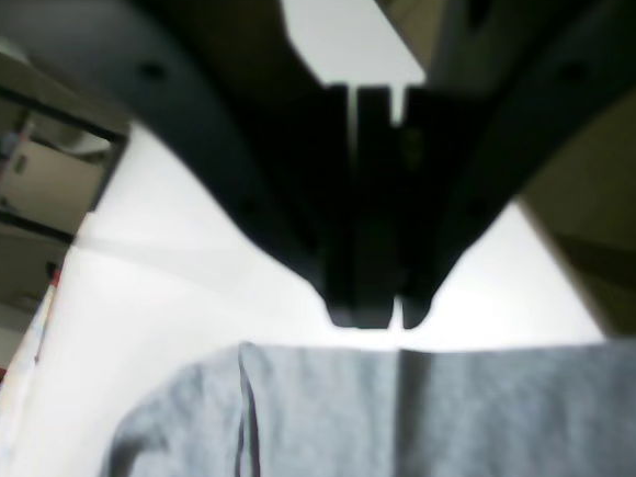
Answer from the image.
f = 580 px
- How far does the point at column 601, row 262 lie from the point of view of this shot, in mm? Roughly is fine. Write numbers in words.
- Nine hundred twenty-five millimetres.
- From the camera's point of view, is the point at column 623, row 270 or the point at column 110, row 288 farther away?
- The point at column 623, row 270.
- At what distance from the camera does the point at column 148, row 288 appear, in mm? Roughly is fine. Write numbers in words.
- Five hundred sixty-eight millimetres.
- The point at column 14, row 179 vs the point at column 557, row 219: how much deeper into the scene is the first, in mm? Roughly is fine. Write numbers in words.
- Two thousand three hundred thirty-six millimetres.
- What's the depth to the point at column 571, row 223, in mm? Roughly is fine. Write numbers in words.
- One thousand two millimetres.
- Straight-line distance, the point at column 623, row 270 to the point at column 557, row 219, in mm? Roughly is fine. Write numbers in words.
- One hundred sixty-nine millimetres.
